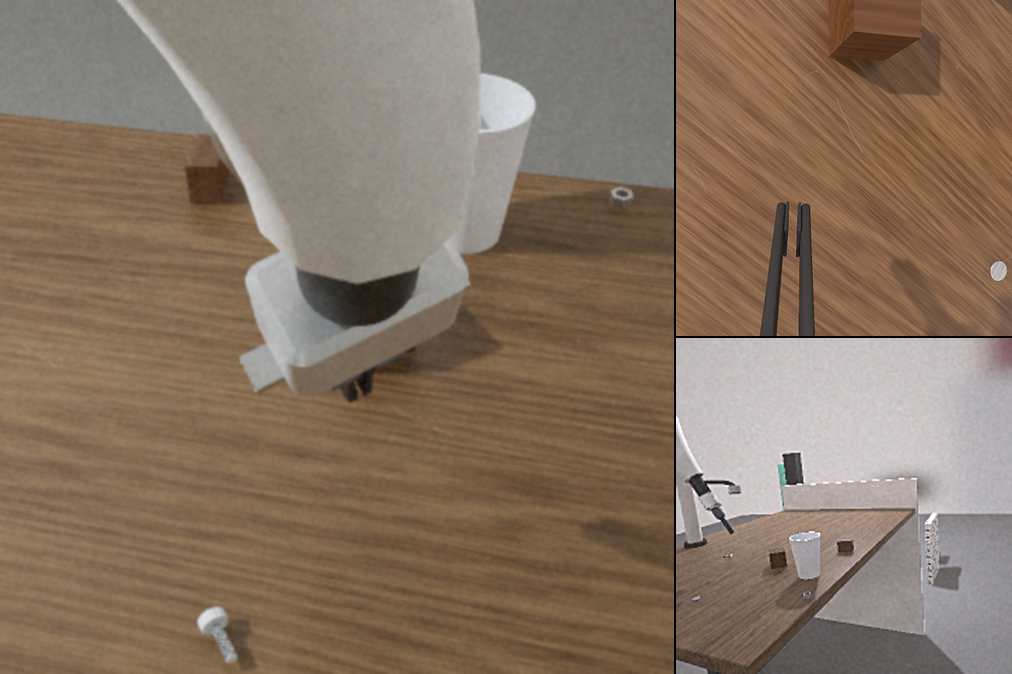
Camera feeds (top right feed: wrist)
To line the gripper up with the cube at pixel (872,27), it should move 4.9 cm to the right and 6.6 cm up.
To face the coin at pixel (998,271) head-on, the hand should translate 18.9 cm to the right and 14.2 cm down.
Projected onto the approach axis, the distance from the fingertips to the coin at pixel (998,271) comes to 10.5 cm.
